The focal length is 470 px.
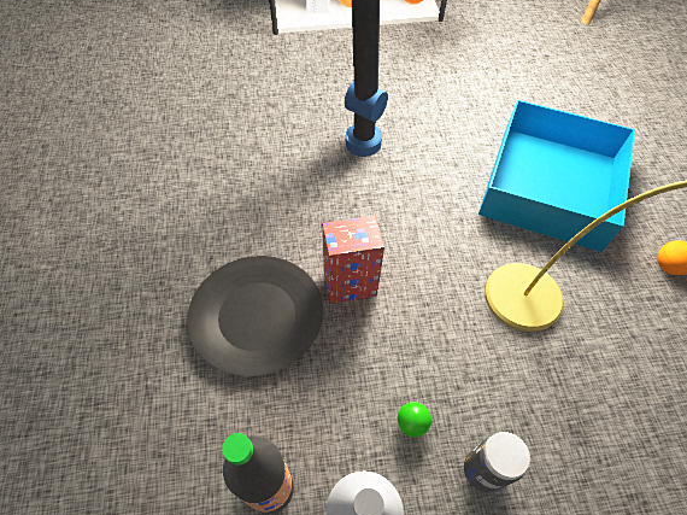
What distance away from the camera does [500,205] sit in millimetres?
1016

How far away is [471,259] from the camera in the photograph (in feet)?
3.261

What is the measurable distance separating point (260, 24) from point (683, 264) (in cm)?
127.8

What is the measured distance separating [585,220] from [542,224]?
0.082 m

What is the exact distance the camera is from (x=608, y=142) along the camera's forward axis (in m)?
1.140

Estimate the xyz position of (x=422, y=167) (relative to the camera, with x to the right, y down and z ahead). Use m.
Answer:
(0.188, -0.214, 1.143)

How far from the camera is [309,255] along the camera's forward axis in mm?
995

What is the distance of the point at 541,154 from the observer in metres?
1.166

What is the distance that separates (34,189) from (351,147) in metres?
0.737

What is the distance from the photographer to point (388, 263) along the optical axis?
986 mm

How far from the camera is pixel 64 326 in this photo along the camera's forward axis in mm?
893

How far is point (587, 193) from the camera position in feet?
3.604

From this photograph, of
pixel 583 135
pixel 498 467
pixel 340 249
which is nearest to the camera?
pixel 498 467

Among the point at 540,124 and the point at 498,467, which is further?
the point at 540,124

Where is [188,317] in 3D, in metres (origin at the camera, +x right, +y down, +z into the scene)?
(-0.293, 0.114, 0.885)

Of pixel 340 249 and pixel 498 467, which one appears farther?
pixel 340 249

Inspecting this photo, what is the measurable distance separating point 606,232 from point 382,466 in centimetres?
64.4

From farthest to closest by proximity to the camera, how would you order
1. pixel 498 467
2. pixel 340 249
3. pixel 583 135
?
pixel 583 135, pixel 340 249, pixel 498 467

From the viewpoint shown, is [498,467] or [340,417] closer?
[498,467]

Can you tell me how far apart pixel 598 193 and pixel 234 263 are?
2.733 ft

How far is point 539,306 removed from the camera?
91.2cm

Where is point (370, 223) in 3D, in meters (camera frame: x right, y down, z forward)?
(0.047, -0.058, 0.830)

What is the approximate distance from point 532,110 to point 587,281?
44.0cm
